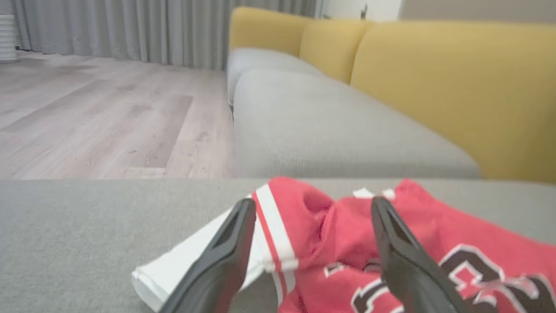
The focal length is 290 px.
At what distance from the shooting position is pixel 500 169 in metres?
0.671

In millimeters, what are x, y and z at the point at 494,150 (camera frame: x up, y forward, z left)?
(17, 687, -551)

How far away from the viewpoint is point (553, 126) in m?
0.586

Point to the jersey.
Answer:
[473, 239]

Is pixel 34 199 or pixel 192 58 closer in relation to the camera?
pixel 34 199

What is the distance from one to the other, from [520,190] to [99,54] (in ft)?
12.336

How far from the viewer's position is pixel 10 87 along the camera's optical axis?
1.938 m

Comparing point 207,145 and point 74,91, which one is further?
point 74,91

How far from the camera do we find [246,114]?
875 mm

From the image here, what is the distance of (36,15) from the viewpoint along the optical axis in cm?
304.0

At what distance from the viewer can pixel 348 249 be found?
17.8 cm

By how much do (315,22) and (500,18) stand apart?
1.563 m

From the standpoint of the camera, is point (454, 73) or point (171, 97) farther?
point (171, 97)

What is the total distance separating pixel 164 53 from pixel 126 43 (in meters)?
0.370

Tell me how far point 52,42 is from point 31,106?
1944 mm

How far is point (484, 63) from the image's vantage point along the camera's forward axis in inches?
29.53

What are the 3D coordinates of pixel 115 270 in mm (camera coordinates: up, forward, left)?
(-83, 217, 118)

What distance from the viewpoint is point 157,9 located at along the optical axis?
320.3 centimetres
